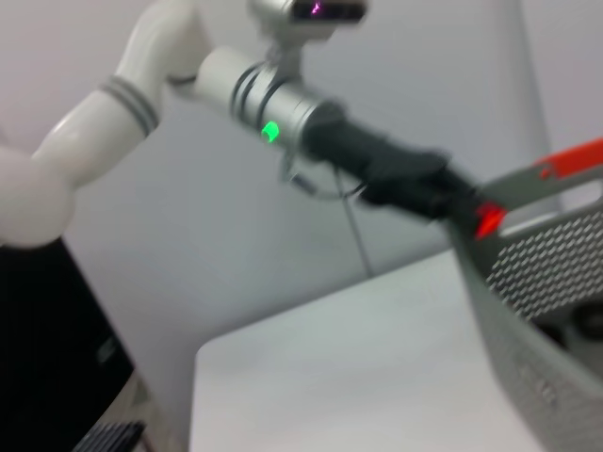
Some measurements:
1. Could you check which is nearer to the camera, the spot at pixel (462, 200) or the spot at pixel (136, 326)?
The spot at pixel (462, 200).
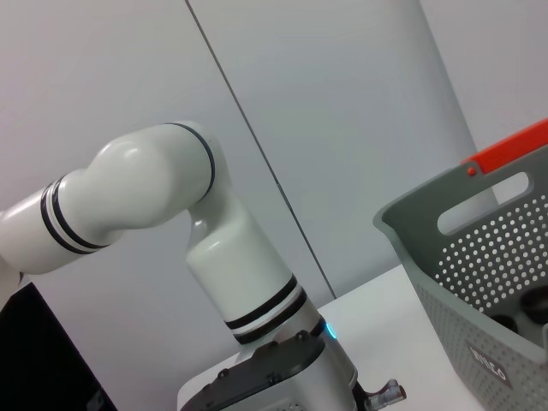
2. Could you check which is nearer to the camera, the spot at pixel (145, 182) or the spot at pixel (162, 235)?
The spot at pixel (145, 182).
